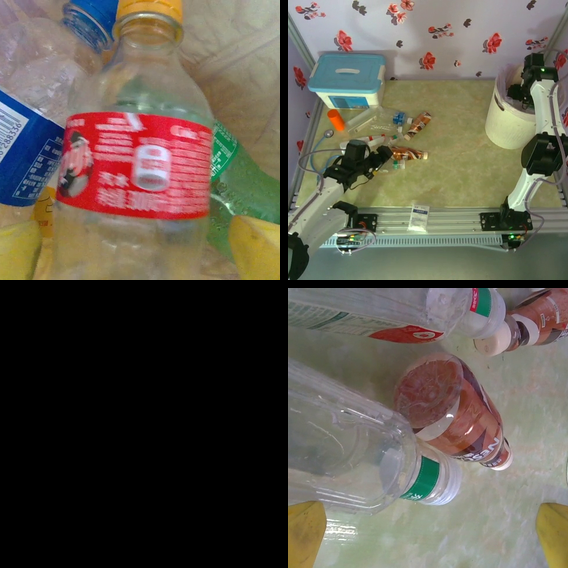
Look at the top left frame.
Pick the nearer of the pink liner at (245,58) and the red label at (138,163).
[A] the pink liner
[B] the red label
B
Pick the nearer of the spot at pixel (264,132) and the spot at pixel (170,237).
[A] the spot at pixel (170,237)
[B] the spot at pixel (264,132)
A
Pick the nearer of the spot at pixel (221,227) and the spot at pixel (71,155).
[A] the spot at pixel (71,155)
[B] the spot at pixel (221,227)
A
